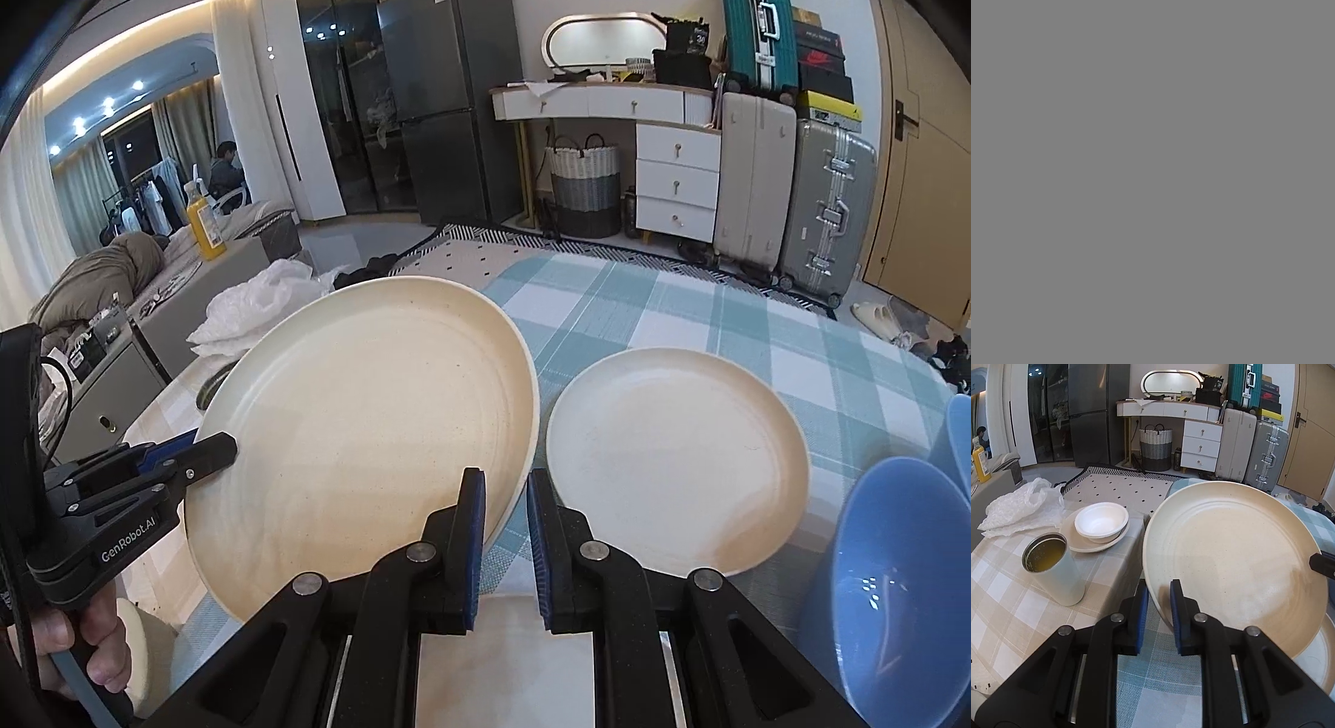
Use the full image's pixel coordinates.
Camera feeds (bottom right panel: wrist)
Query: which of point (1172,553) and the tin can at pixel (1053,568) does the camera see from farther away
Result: the tin can at pixel (1053,568)
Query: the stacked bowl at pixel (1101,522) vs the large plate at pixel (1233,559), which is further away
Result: the stacked bowl
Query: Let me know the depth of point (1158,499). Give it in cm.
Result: 154.0 centimeters
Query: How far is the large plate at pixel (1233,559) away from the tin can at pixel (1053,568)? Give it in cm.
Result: 26.3 centimeters
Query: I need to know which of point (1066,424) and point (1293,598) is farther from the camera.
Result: point (1066,424)
